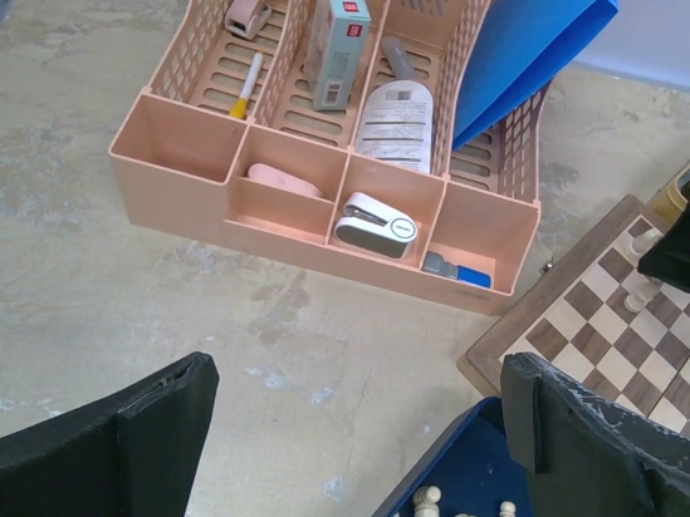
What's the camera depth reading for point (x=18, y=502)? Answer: approximately 2.8 inches
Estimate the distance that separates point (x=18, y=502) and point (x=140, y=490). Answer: approximately 1.4 inches
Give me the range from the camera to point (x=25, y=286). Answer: approximately 16.6 inches
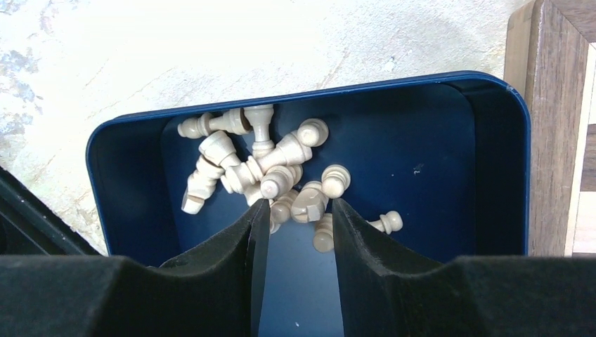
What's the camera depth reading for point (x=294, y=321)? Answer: approximately 7.9 inches
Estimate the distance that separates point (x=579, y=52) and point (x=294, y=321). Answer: approximately 8.1 inches
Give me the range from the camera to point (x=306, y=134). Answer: approximately 5.8 inches
